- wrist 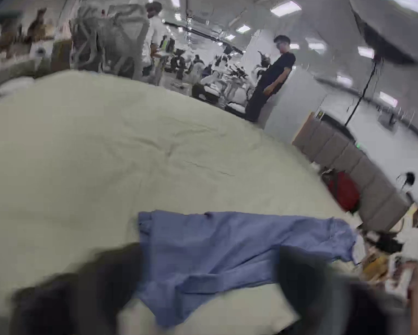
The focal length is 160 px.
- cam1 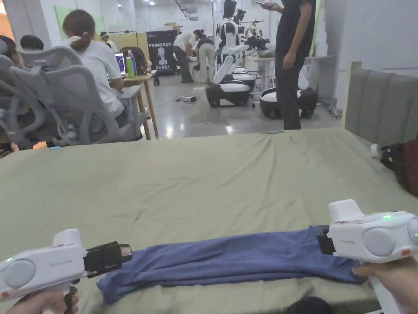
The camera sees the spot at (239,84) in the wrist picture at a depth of 3453 mm.
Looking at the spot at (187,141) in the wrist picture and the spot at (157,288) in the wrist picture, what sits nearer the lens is the spot at (157,288) in the wrist picture.
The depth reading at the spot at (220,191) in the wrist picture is 332 mm.
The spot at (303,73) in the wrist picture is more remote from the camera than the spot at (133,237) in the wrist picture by 2380 mm.
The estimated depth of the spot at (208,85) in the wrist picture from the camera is 3651 mm.
